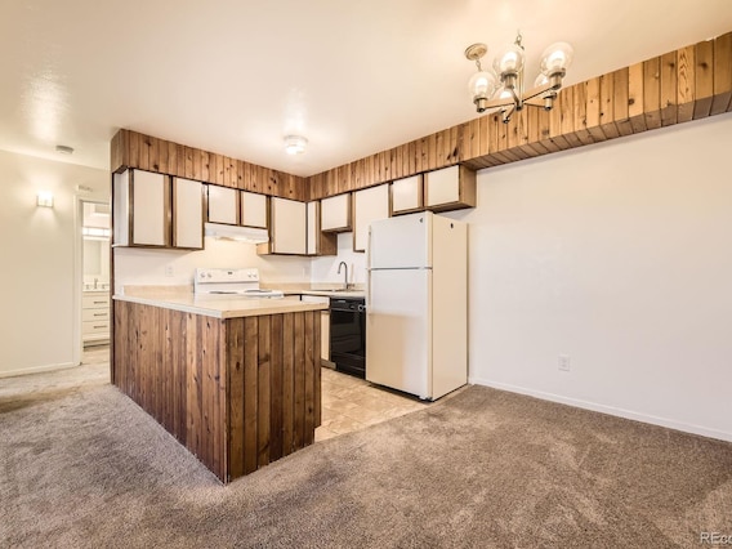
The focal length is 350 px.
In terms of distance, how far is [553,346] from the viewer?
9.44 ft

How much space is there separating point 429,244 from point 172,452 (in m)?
2.27

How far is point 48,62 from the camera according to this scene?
7.21ft

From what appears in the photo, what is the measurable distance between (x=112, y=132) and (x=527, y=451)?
4203 millimetres

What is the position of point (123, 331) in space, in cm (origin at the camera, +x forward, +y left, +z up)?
(322, 221, -52)

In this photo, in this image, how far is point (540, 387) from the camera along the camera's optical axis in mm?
2954

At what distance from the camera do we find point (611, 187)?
102 inches

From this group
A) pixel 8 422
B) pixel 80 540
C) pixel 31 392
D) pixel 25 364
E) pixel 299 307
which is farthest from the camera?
pixel 25 364

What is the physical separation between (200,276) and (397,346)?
2.35m

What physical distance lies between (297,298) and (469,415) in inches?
95.4

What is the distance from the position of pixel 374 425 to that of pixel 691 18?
9.77 ft

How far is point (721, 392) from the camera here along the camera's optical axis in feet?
7.13

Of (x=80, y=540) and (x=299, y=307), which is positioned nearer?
(x=80, y=540)

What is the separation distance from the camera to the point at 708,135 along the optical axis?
2.24 metres

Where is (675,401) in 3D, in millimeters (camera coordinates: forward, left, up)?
(2327, -2098, -858)

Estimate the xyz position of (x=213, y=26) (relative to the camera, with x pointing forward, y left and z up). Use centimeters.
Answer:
(188, 82, 133)

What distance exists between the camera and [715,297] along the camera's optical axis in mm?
2196

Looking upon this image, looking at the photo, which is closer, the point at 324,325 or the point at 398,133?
the point at 398,133

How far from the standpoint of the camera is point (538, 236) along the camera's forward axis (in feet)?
9.75

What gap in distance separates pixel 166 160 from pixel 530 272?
3.54 metres

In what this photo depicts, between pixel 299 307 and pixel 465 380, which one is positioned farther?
pixel 465 380

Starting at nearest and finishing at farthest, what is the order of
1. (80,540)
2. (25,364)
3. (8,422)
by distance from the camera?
(80,540) → (8,422) → (25,364)

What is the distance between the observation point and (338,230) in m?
4.40
